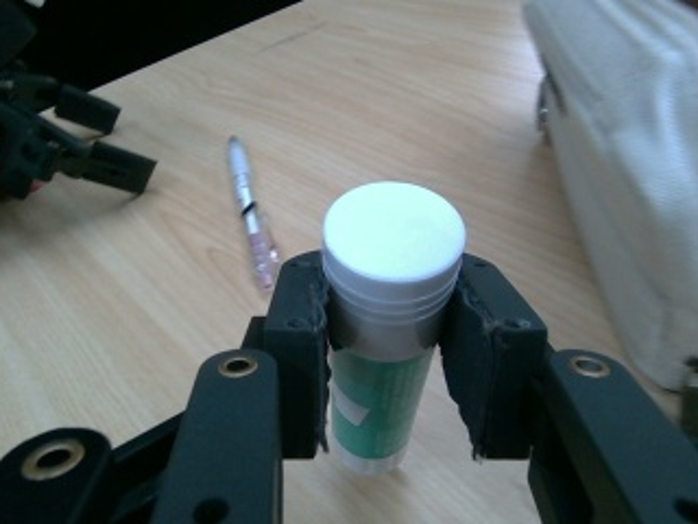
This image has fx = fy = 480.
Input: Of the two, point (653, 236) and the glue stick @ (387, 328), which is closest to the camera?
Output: the glue stick @ (387, 328)
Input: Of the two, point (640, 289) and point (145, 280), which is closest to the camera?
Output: point (640, 289)
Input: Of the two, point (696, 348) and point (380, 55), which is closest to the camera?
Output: point (696, 348)
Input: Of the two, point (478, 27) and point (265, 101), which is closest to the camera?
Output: point (265, 101)
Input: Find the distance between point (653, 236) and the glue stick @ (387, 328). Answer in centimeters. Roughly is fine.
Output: 10 centimeters
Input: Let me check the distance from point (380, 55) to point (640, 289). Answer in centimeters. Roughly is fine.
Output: 32 centimeters
